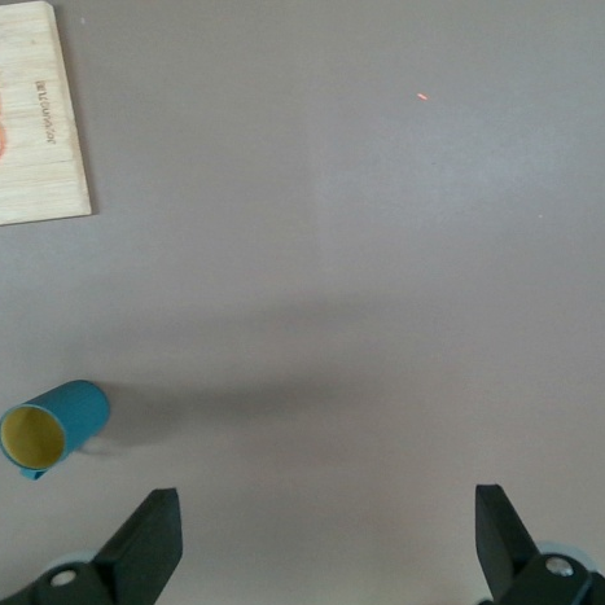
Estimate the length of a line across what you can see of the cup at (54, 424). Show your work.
Real size ≈ 7.4 cm
Opposite edges: (35, 398), (73, 450)
Size in pixels = √((73 - 35)² + (450 - 398)²) = 64 px
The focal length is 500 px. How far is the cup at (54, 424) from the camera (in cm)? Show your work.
Depth = focal length × real size / size in pixels = 500 × 7.4 / 64 = 57.8 cm
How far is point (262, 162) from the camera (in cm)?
59.3
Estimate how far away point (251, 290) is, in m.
0.620
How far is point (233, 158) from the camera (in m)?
0.594
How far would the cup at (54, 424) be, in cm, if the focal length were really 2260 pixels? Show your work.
Depth = focal length × real size / size in pixels = 2260 × 7.4 / 64 = 261.3 cm
